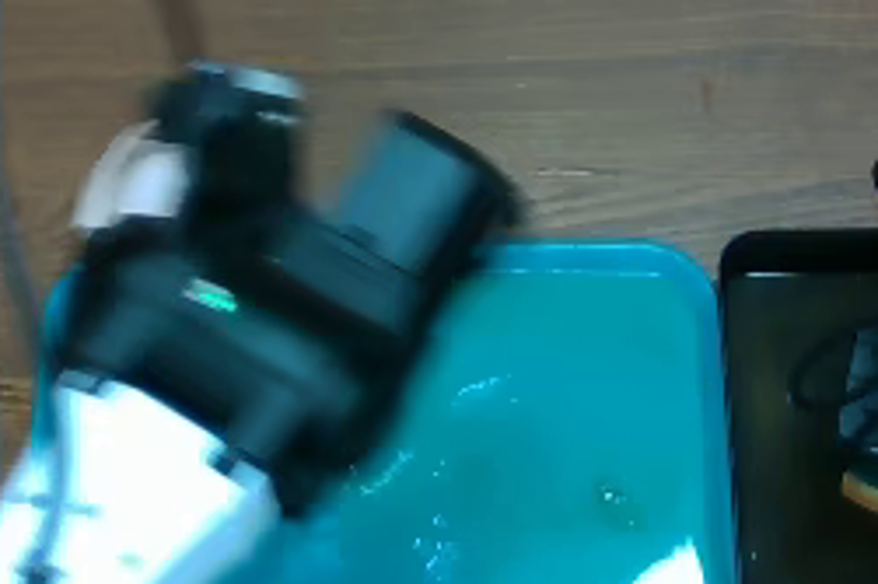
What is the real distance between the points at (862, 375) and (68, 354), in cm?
39.4
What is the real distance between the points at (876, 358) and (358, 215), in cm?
35.8
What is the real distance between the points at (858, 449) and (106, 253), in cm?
38.2
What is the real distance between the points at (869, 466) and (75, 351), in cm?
40.0
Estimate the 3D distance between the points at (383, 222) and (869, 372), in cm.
35.0
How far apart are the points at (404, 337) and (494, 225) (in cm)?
5.3
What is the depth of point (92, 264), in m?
0.59
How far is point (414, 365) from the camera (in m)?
0.56
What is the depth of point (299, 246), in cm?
52.7
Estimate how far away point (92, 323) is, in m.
0.59
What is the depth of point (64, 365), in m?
0.59
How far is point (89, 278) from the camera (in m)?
0.59
